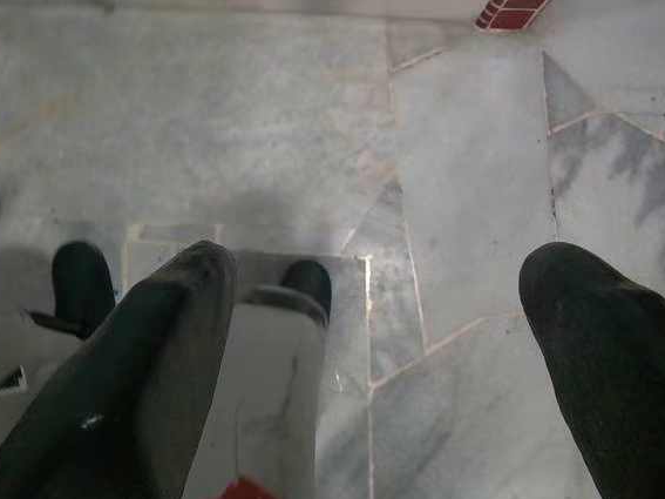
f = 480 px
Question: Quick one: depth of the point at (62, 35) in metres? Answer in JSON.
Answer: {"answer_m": 0.644}

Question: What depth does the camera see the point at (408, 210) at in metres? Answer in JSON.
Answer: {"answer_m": 0.643}

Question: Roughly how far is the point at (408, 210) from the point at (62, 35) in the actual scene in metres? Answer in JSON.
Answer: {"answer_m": 0.525}

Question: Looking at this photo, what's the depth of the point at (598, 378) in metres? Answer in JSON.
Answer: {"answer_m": 0.074}

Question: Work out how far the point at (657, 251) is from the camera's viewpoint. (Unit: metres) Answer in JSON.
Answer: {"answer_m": 0.648}

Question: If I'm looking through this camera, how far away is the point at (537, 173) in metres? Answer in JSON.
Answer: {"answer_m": 0.646}

